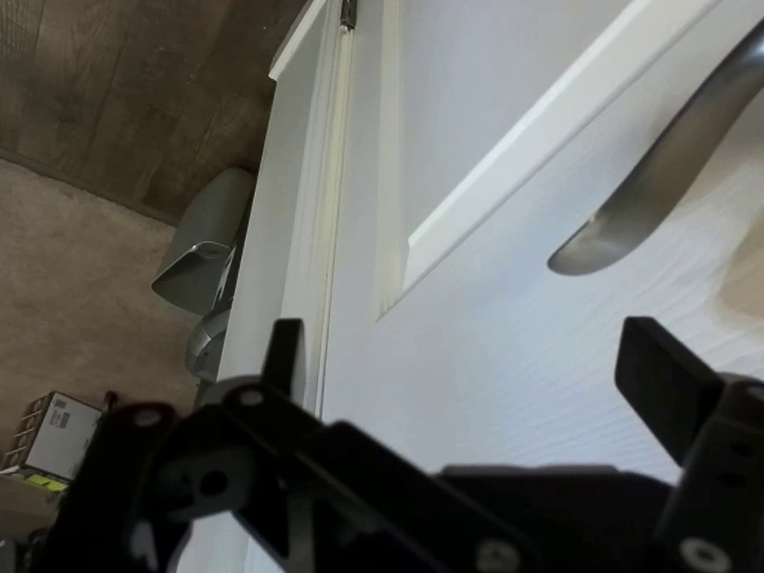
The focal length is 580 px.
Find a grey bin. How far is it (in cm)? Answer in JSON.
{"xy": [189, 275], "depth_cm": 129.6}
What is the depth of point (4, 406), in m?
2.553
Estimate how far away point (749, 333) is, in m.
0.170
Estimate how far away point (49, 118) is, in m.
1.327
